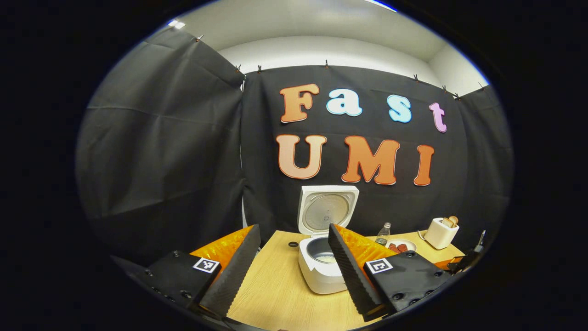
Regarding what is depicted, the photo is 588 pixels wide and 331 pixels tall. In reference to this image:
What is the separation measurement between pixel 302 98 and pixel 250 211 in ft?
3.299

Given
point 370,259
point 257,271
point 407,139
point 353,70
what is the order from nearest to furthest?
point 370,259, point 257,271, point 407,139, point 353,70

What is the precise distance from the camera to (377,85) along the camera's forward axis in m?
0.775

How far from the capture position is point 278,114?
95.2 cm

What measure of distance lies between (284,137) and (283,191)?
1.360ft

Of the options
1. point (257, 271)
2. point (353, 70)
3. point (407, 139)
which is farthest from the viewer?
point (353, 70)

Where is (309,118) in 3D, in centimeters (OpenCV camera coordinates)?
(10.3, -35.5, 90.2)

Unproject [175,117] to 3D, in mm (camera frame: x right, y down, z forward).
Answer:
(-539, -256, 471)

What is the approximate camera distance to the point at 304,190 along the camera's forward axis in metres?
0.494

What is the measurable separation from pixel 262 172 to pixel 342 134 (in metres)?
0.622

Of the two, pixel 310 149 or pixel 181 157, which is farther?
pixel 310 149

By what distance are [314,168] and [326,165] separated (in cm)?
7.5

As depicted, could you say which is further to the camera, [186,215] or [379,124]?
[379,124]

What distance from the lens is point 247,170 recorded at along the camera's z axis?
1032 millimetres

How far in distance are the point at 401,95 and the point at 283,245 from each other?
4.523ft

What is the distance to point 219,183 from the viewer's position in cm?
81.3

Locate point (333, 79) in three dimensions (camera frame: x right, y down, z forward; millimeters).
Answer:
(284, -712, 850)

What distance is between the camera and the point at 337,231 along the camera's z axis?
0.124 metres

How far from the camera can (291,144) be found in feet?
3.091

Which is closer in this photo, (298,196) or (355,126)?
(355,126)

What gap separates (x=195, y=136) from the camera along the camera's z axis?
2.022 ft

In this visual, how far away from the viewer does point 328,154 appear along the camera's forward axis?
0.881 metres

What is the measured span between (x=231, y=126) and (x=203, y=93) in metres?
0.343
